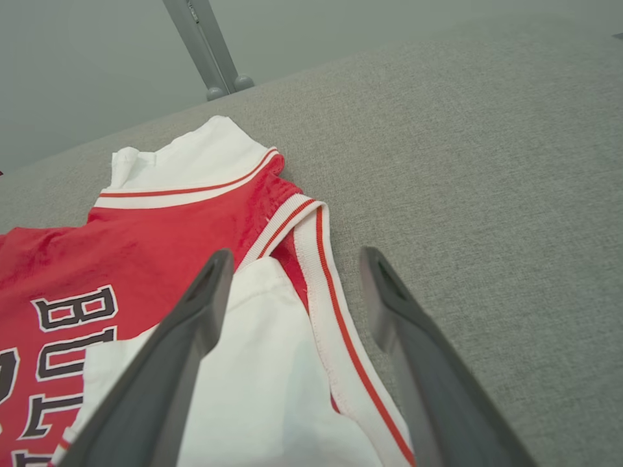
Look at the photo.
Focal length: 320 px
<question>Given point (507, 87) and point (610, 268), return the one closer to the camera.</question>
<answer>point (610, 268)</answer>
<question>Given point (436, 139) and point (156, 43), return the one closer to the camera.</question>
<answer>point (436, 139)</answer>
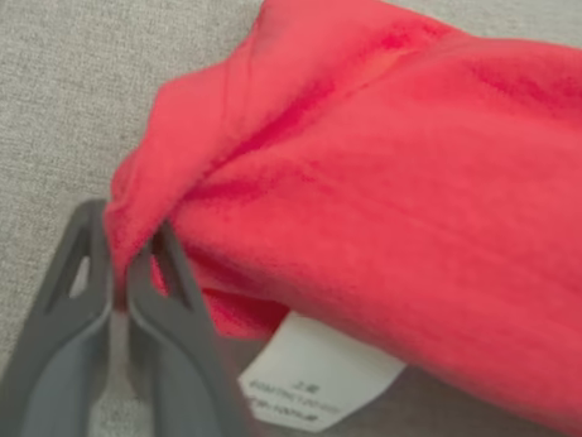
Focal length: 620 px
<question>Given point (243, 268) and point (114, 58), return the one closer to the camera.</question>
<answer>point (243, 268)</answer>
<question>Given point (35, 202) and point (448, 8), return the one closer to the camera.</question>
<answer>point (35, 202)</answer>
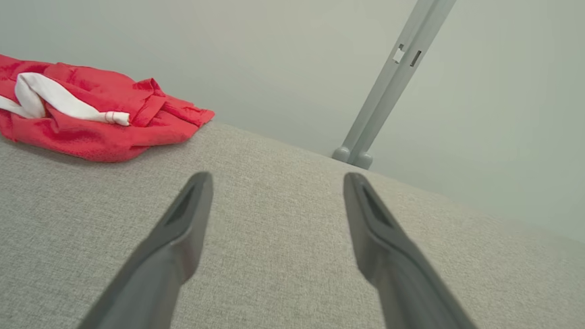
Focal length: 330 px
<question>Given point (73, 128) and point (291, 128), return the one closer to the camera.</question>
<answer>point (73, 128)</answer>
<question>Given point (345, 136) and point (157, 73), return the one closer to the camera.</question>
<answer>point (157, 73)</answer>
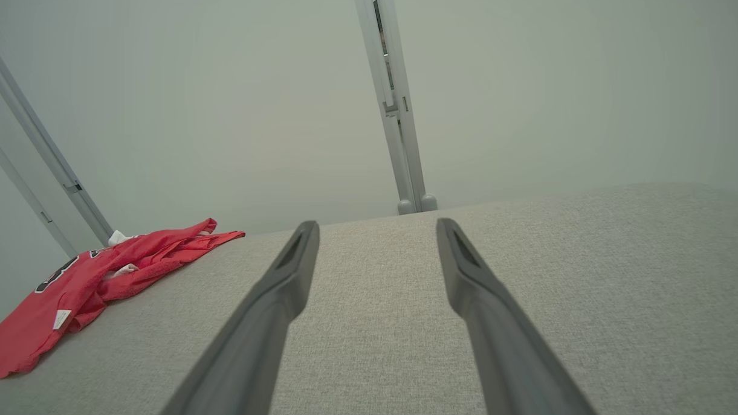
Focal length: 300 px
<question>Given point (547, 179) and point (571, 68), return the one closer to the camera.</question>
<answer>point (571, 68)</answer>
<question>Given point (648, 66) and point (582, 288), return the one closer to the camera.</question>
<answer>point (582, 288)</answer>
